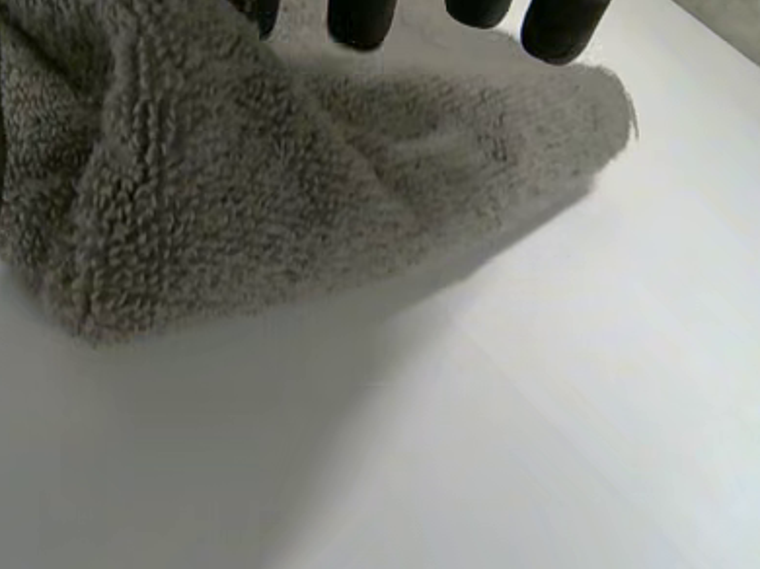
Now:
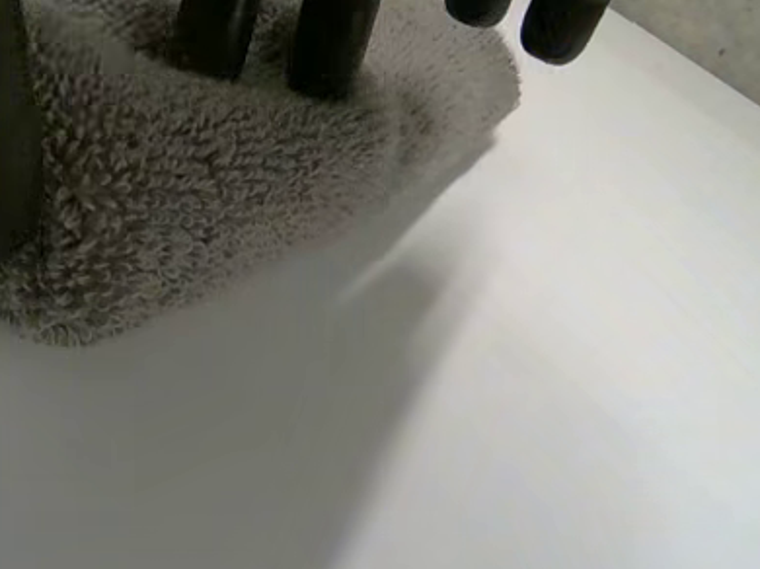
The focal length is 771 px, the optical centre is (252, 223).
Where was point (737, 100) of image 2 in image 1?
out of view
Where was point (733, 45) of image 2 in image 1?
out of view
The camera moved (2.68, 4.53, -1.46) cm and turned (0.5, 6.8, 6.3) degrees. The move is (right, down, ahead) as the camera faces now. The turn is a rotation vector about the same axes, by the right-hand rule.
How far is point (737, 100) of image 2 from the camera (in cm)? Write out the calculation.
Match in image 1: out of view, so can't triangulate
Depth by eye ≈ 59.3 cm
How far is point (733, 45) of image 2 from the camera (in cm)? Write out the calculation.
Match in image 1: out of view, so can't triangulate
Depth by eye ≈ 61.6 cm
